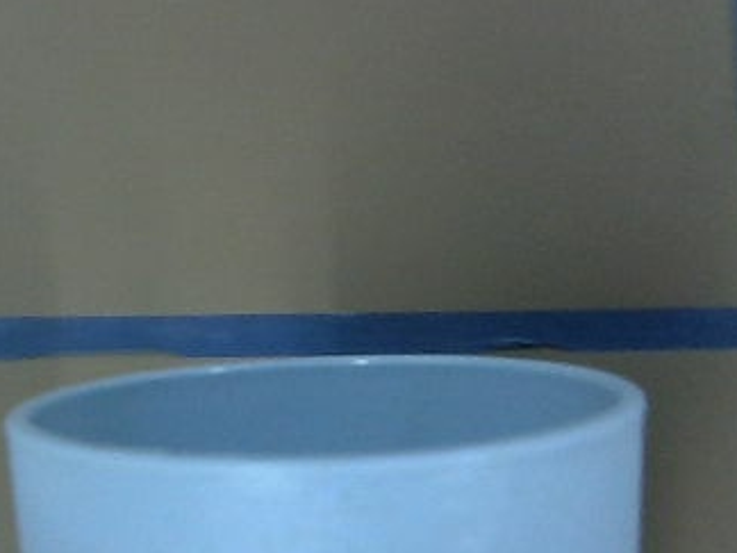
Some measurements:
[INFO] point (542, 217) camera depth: 10 inches
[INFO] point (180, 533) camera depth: 4 inches
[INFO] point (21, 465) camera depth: 5 inches
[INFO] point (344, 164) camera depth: 10 inches
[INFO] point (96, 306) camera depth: 9 inches
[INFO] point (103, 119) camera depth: 10 inches
